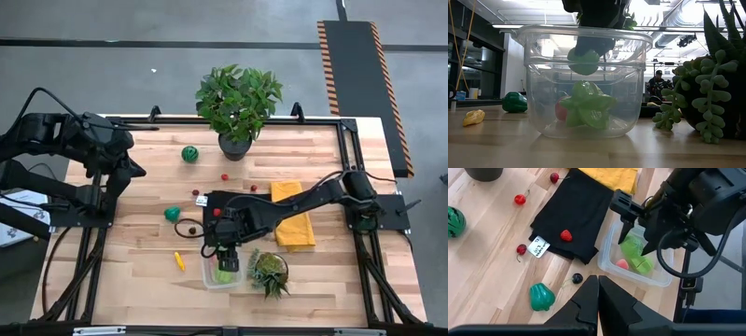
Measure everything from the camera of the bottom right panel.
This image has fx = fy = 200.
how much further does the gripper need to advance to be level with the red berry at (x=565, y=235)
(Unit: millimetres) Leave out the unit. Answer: 346
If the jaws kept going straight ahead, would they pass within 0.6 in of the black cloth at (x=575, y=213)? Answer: Nope.
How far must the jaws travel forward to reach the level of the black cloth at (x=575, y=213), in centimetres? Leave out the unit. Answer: 40.4
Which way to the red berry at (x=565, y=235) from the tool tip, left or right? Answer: left
